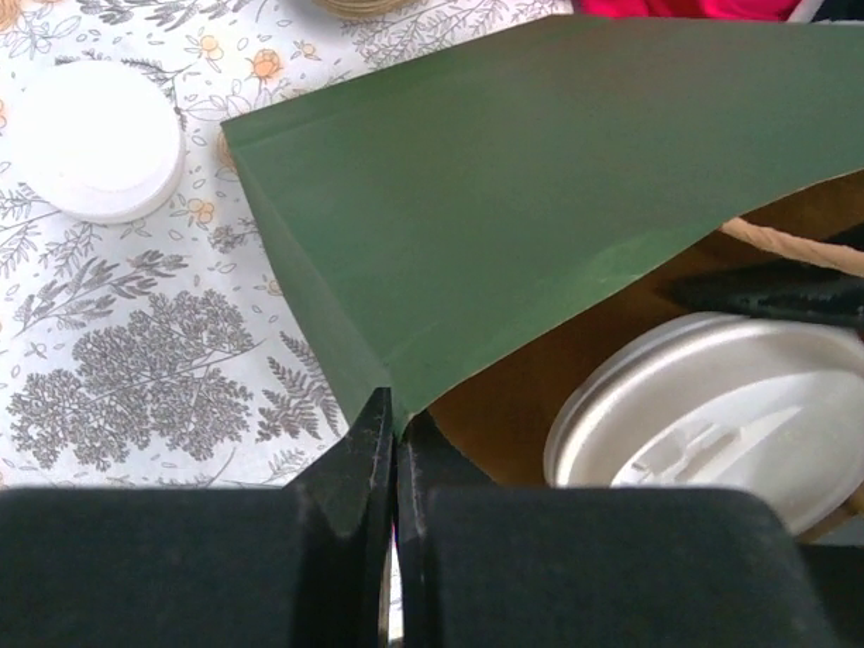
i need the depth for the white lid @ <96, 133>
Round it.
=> I'd say 14 in.
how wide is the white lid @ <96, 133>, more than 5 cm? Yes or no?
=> Yes.
